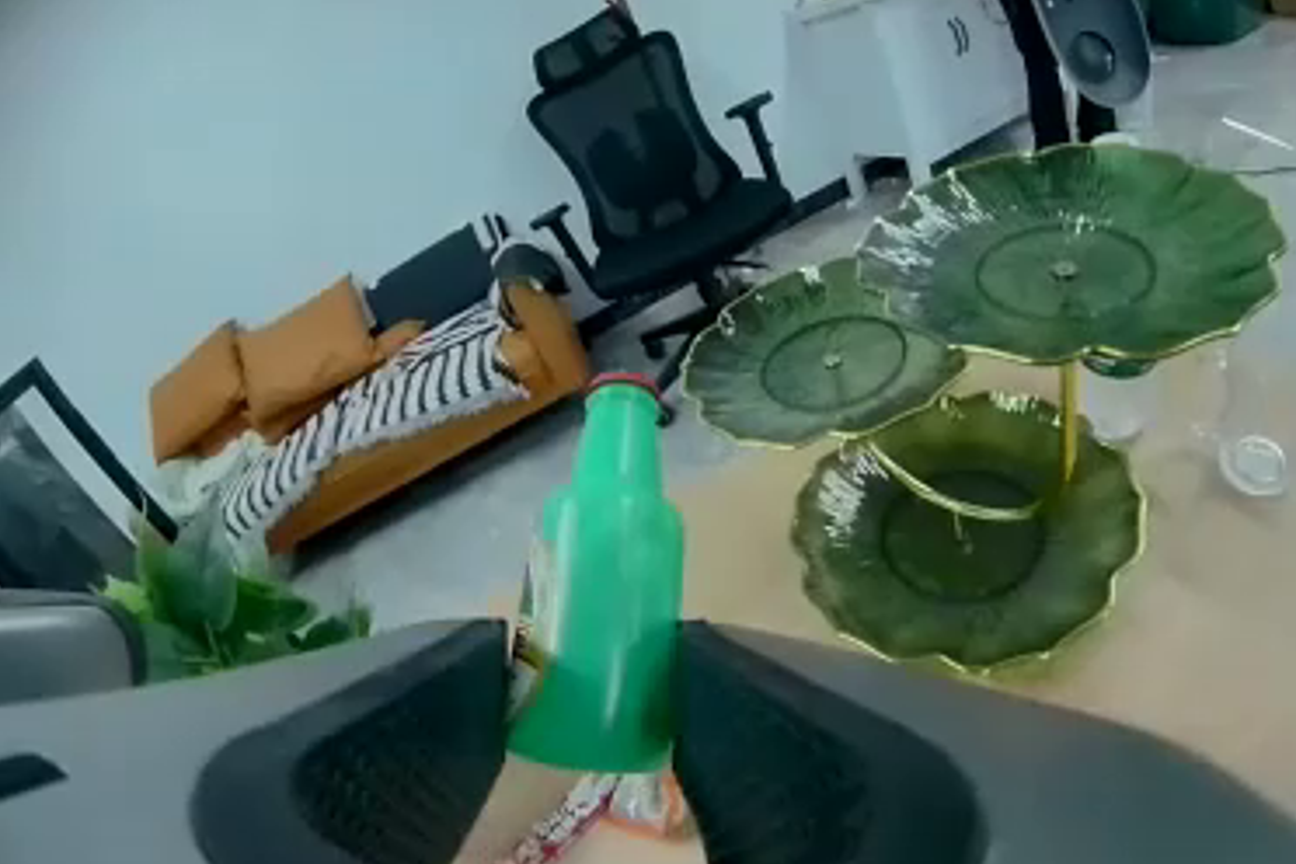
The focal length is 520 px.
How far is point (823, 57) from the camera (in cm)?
169.8
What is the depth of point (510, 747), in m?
0.09
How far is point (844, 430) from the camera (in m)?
0.27
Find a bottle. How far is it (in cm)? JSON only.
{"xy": [604, 594], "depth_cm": 10.0}
